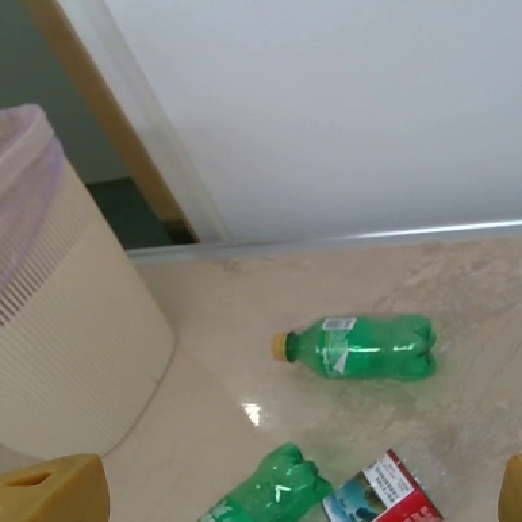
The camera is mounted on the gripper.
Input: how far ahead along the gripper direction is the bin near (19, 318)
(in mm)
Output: Roughly 319 millimetres.
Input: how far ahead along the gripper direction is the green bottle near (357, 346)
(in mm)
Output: Roughly 344 millimetres.
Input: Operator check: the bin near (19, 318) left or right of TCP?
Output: Left.
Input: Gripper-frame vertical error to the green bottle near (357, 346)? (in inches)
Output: Go 7.7 inches down.
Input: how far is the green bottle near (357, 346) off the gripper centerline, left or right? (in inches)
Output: Looks like 1.9 inches to the right.
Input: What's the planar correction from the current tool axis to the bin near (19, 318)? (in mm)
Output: Move the gripper 243 millimetres to the left and 154 millimetres down.
